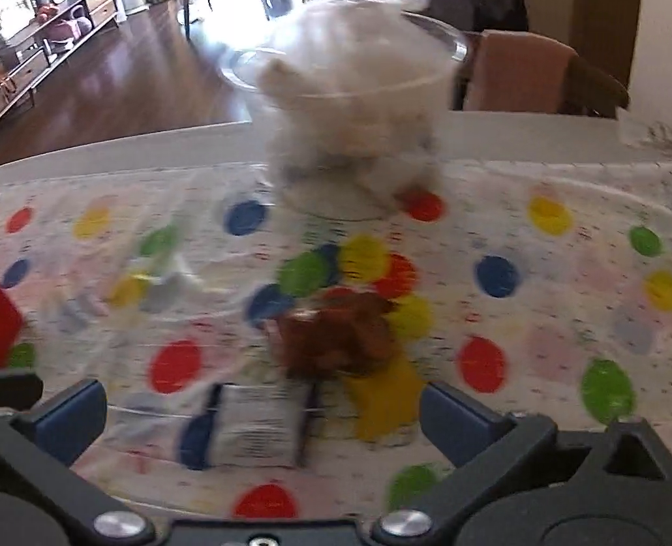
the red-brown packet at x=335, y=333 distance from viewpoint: 12.6 inches
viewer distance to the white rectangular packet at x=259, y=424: 12.2 inches
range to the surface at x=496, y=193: 18.7 inches
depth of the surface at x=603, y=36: 70.1 inches
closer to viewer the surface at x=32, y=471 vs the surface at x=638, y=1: the surface at x=32, y=471
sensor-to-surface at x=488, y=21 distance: 63.5 inches
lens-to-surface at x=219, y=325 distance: 15.3 inches
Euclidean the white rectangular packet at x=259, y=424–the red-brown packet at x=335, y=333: 3.1 inches
